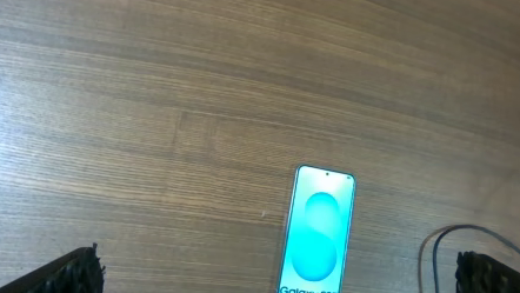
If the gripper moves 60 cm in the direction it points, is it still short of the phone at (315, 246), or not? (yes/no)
No.
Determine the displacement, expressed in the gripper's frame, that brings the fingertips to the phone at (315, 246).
Right 32 mm, down 217 mm, forward 248 mm.
